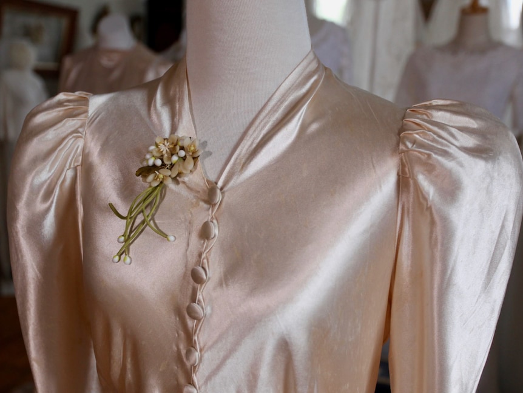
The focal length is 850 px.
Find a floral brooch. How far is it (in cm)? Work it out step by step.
Position in the image: (156, 177)
Opposite edges: (115, 262), (182, 137)
Size in pixels = sqrt((182 - 115)^2 + (262 - 137)^2) = 142 px
Actual size: about 15.0 cm
Depth = focal length * actual size / size in pixels = 850 * 15.0 / 142 = 89.8 cm
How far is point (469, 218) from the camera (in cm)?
86.6
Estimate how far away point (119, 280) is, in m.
0.895
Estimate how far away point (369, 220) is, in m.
0.875
